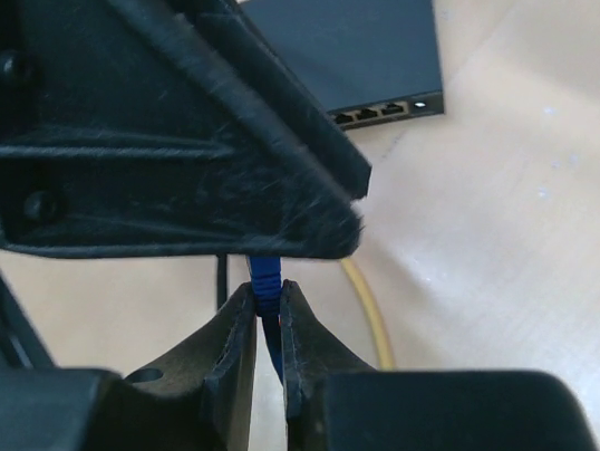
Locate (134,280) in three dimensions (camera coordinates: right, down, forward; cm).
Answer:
(-11.1, 3.7, 29.1)

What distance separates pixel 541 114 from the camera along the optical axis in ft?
0.765

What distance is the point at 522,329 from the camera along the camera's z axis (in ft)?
0.678

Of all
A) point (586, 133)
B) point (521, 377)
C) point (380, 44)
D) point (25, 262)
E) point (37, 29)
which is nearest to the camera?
point (521, 377)

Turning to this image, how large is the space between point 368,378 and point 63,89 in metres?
0.090

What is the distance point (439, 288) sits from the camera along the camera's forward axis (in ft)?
0.737

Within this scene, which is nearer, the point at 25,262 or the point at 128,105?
the point at 128,105

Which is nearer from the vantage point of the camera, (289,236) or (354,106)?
(289,236)

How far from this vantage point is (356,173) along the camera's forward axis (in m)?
0.134

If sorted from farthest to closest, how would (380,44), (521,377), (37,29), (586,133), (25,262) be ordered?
(25,262) → (380,44) → (586,133) → (37,29) → (521,377)

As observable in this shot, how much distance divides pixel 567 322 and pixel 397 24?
177 mm

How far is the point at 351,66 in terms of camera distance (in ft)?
0.829

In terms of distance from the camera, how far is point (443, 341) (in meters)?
0.217

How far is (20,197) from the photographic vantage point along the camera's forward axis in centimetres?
9.4

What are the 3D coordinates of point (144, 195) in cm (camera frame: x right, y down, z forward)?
(-3.6, -0.7, 10.0)

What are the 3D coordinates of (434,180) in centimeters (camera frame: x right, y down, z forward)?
(7.3, -2.4, 24.3)

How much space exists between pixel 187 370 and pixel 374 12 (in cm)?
24.3

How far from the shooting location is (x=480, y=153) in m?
0.238

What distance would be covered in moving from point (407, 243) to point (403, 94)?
0.079 metres

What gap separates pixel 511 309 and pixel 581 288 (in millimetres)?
32

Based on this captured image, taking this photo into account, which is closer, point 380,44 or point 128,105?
point 128,105

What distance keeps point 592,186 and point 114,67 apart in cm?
21.9

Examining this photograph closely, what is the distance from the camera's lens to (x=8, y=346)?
0.311 meters
